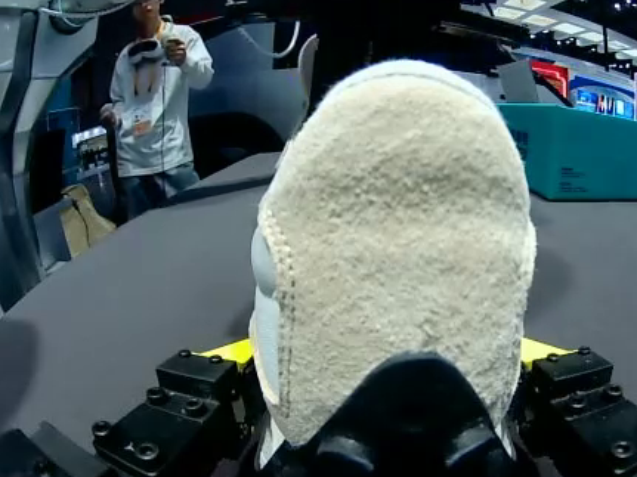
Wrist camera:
(1) Who is nearer to the camera, pixel (553,42) or pixel (244,84)?
Solution: pixel (244,84)
(2) How long would a straight line from pixel (572,18) to pixel (553,42) be in centimeters? Just the number.
Solution: 79
(3) If I'm looking through this camera, how far away is pixel (297,108) in centimeters? Just the number.
Solution: 241
(4) Next, the distance between pixel (220,293) and pixel (596,98). Answer in centimeters. Just the number.
Solution: 681
(5) If you measured from the camera, would pixel (572,18) or pixel (550,120) be closer?
Solution: pixel (550,120)
(6) depth check: pixel (220,293) vs pixel (596,98), which is farther
Solution: pixel (596,98)
(7) Say how far pixel (244,84) is from pixel (297,108). Answer in centimeters. Just the number.
Solution: 54
